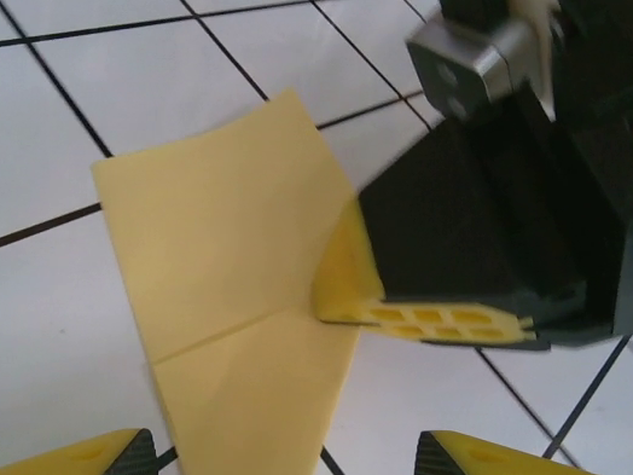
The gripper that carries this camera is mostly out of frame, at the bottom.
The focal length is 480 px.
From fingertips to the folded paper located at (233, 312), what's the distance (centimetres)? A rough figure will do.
Around 11 cm.

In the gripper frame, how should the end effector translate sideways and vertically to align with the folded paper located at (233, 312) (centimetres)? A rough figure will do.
2 cm to the left, 3 cm down.

